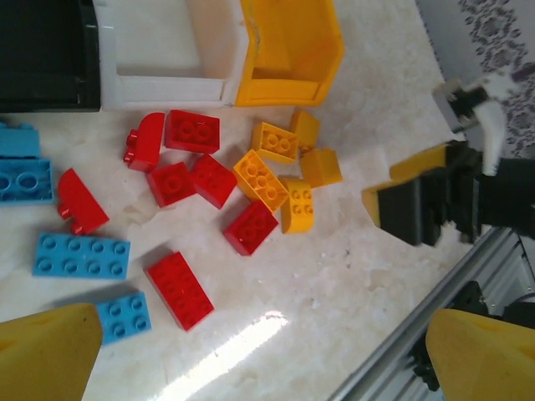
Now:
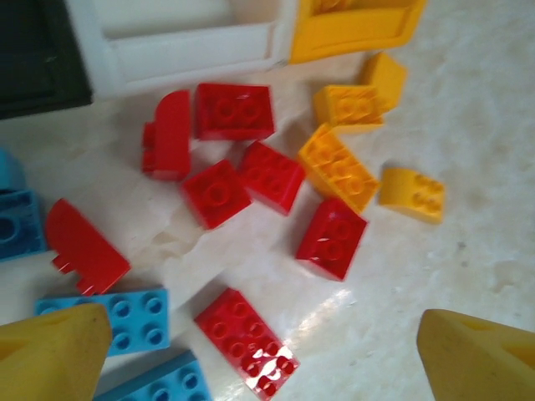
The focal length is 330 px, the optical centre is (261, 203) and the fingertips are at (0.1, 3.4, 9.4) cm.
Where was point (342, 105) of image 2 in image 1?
[269, 138]
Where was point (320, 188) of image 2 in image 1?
[247, 194]
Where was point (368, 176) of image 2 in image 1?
[281, 188]
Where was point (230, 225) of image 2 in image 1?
[179, 208]
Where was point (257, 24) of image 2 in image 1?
[215, 79]
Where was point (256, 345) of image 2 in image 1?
[186, 290]
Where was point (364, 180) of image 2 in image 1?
[278, 190]
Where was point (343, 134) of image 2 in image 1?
[266, 159]
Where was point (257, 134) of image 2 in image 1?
[207, 149]
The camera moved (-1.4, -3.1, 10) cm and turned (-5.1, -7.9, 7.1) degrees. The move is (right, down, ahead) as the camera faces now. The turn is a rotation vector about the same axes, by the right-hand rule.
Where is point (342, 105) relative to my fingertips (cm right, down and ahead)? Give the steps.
Match in image 1: (269, 138)
Lens distortion: small
With the camera's turn undone = (269, 138) rotated by (5.1, 7.9, -7.1) degrees = (305, 103)
Disparity in x = 305 - 342 = -37 px
Pixels from centre = 305 - 261 = 44 px
Depth = (focal length · move right - pixels from centre · move ahead) / disparity = (330 · (-1.4) - 44 · 10) / (-37) = (-462 - 440) / (-37) = -902 / (-37) = 24.4 cm
Right of the camera = (x - centre x) · depth / focal length = (342 - 261) · 24.4 / 330 = 6.0 cm
Down from the camera = (y - centre y) · depth / focal length = (105 - 203) · 24.4 / 330 = -7.2 cm
Offset = (right, down, depth) - fingertips = (6.0, -7.2, 24.4) - (0.1, 3.4, 9.4) = (5.9, -10.6, 15.0) cm
Is that point where the fingertips would close? no
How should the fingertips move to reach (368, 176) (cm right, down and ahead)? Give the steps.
Match in image 1: (281, 188)
Lens distortion: small
With the camera's turn undone = (281, 188) rotated by (5.1, 7.9, -7.1) degrees = (324, 153)
Disparity in x = 324 - 368 = -44 px
Pixels from centre = 324 - 261 = 63 px
Depth = (focal length · move right - pixels from centre · move ahead) / disparity = (330 · (-1.4) - 63 · 10) / (-44) = (-462 - 630) / (-44) = -1092 / (-44) = 24.8 cm
Right of the camera = (x - centre x) · depth / focal length = (368 - 261) · 24.8 / 330 = 8.0 cm
Down from the camera = (y - centre y) · depth / focal length = (176 - 203) · 24.8 / 330 = -2.0 cm
Offset = (right, down, depth) - fingertips = (8.0, -2.0, 24.8) - (0.1, 3.4, 9.4) = (7.9, -5.4, 15.4) cm
Is that point where the fingertips would close? no
